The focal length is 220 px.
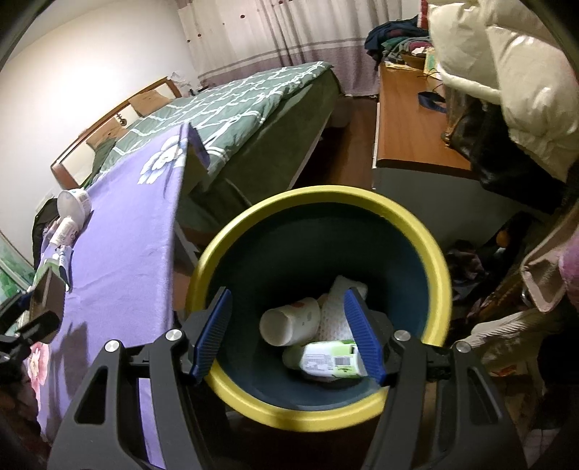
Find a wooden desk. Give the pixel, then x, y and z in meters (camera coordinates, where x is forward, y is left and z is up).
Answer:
(409, 119), at (0.545, -0.381, 0.364)

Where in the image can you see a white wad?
[340,304]

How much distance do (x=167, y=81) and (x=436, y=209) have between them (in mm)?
3293

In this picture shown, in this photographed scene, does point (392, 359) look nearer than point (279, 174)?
Yes

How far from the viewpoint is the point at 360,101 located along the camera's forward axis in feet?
7.194

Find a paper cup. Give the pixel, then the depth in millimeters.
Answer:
[290, 325], 275 millimeters

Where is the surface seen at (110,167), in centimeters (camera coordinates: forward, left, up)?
(138.9, 151.0, 59.3)

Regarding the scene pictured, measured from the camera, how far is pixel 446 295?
5.18 inches

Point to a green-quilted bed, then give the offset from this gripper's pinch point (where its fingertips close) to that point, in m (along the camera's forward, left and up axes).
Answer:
[232, 109], offset (0.889, 0.293, 0.717)

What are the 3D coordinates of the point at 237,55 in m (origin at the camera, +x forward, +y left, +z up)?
(2.231, 0.674, 2.470)

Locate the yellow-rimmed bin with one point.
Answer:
(431, 253)

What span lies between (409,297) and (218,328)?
0.614 feet

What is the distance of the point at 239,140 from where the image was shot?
0.727 m

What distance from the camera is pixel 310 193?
0.790 feet

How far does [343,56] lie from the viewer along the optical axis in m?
1.861

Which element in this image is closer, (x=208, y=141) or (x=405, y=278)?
(x=405, y=278)

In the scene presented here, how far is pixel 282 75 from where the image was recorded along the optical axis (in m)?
1.404

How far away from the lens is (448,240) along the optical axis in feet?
1.744

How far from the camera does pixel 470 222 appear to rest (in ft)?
1.455

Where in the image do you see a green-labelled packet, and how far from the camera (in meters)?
[329,360], 0.241 meters

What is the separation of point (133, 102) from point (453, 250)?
10.107ft

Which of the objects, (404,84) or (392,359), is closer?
(392,359)

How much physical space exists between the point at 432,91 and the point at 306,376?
3.820ft
